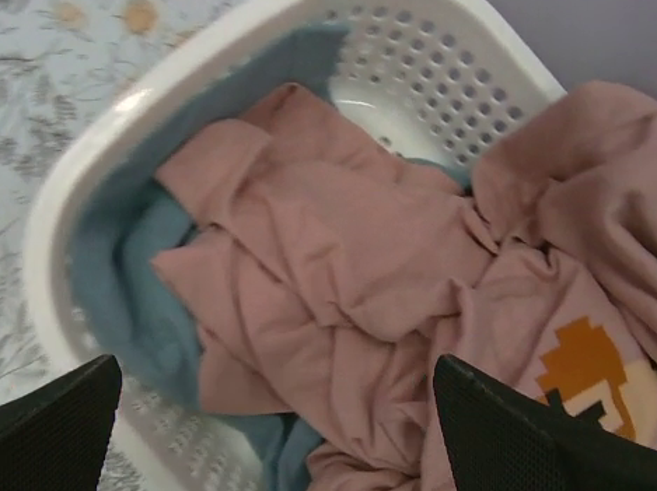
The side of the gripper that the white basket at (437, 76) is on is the right.
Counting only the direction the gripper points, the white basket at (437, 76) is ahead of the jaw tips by 7.1 in.
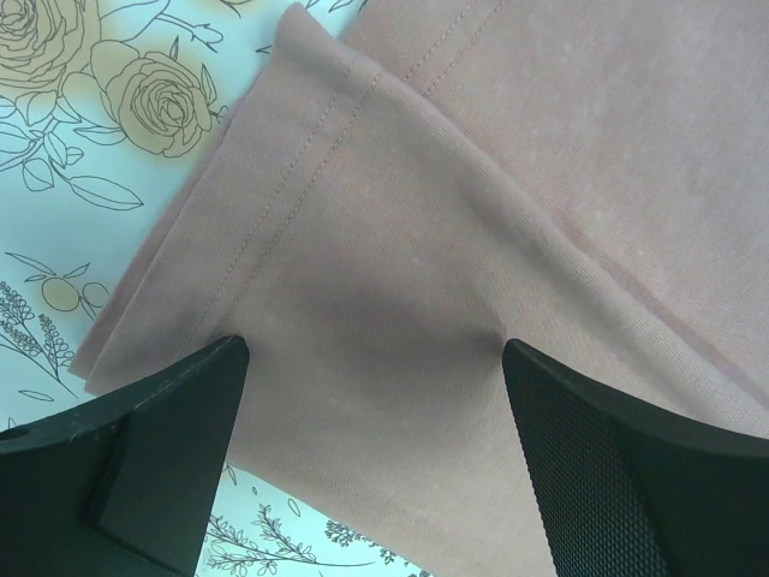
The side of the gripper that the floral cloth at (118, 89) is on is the left.
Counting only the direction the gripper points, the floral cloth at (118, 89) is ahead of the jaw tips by 1.6 in.
